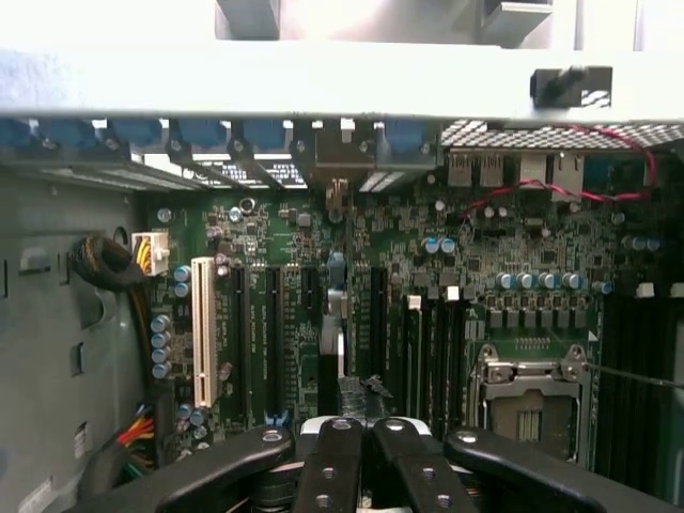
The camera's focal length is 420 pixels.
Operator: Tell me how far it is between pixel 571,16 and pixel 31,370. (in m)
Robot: approximately 0.345 meters
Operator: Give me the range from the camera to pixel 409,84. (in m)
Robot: approximately 0.097 meters
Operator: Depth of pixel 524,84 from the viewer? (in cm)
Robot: approximately 9.8 centimeters
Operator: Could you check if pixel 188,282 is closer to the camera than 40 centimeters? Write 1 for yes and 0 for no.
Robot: 1
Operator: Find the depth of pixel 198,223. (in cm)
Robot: approximately 24.7 centimeters
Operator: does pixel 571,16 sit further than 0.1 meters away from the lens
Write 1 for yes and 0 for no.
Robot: 1
